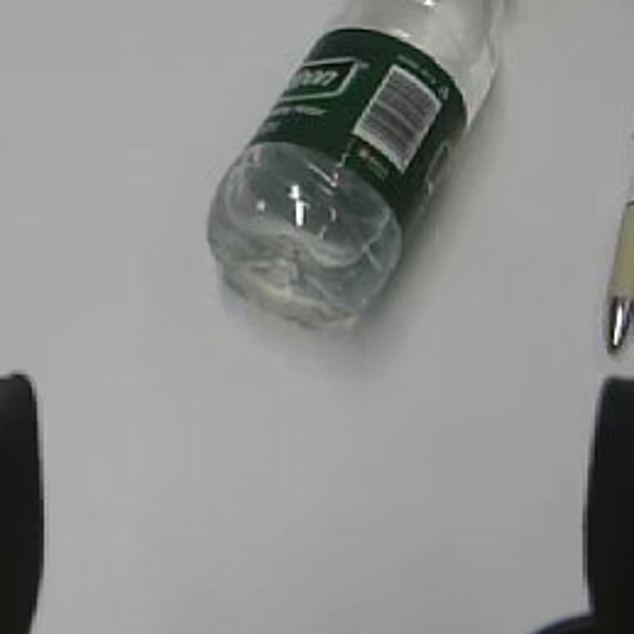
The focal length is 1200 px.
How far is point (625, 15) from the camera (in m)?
0.468
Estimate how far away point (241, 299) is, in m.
0.385
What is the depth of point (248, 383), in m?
0.368
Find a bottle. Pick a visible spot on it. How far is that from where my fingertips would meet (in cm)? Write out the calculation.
Where the fingertips would meet: at (312, 497), depth ~ 12.0 cm
Bottle: at (319, 199), depth ~ 35.0 cm
Ahead = object depth - fingertip depth = 35.0 - 12.0 = 23.0 cm
Right of the fingertips ~ 0.7 cm
Down from the fingertips ~ -1.9 cm
Distance = sqrt(ahead**2 + right**2 + down**2) = sqrt(23.0**2 + 0.7**2 + (-1.9)**2) = 23.1 cm
